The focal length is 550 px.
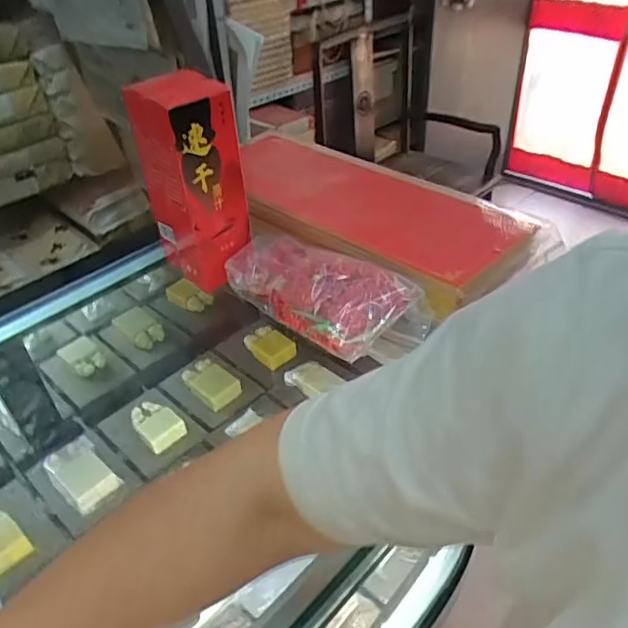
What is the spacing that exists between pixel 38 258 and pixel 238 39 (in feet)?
2.306

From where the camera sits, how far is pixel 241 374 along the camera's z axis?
0.856 metres

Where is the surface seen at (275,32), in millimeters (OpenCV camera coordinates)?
(-125, -908, 1772)

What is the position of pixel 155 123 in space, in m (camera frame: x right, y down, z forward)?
(-0.156, -0.187, 0.540)

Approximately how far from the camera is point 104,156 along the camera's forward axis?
122.8 cm

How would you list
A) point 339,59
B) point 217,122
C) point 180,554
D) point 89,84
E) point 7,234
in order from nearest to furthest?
point 180,554
point 217,122
point 89,84
point 7,234
point 339,59

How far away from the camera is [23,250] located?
1.220m

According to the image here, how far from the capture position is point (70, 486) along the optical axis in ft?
2.278

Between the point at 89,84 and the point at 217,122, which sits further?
the point at 89,84

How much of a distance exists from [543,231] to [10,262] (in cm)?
107.5

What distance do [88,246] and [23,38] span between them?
42.0 cm

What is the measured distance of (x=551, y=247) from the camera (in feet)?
1.980

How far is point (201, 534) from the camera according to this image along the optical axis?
0.279m

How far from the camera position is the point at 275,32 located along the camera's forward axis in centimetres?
177.2

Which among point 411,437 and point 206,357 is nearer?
point 411,437

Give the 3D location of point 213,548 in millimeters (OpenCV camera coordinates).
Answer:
(-52, 120, 283)

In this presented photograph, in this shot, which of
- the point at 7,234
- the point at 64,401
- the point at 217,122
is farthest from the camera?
the point at 7,234

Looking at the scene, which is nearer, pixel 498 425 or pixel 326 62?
pixel 498 425

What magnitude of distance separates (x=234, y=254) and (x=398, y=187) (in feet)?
0.744

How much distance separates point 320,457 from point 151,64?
2.474 ft

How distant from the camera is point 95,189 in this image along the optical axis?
127.6 centimetres

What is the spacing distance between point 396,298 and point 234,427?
345 millimetres

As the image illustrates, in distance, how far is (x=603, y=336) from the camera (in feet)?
0.576
